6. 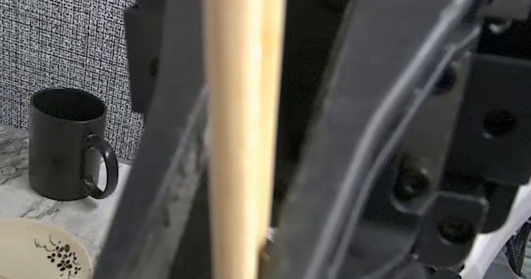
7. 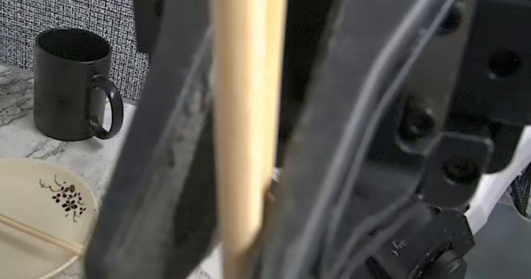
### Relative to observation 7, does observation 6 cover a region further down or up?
Up

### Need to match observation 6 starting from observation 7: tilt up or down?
Up

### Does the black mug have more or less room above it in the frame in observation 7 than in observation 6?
Less

